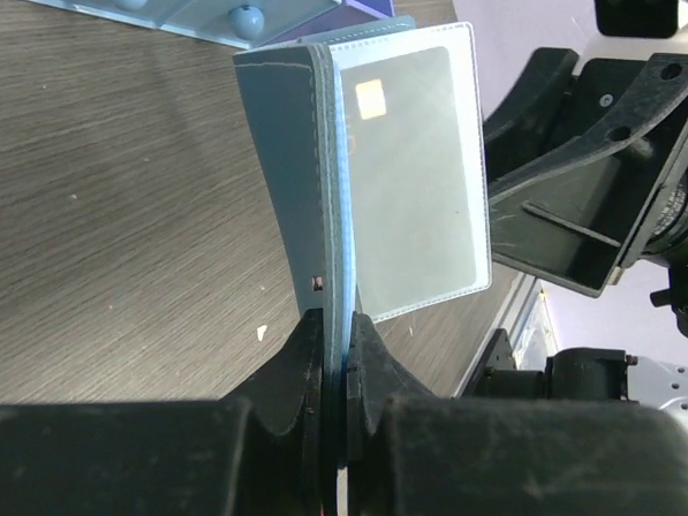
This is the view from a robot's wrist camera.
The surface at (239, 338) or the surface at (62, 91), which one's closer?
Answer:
the surface at (62, 91)
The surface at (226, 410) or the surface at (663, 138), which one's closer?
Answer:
the surface at (226, 410)
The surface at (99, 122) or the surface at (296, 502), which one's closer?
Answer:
the surface at (296, 502)
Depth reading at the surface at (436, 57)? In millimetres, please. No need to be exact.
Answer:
169 millimeters
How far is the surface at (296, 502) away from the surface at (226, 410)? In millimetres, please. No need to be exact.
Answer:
34 millimeters
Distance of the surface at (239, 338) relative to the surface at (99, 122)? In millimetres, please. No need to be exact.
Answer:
136 millimeters
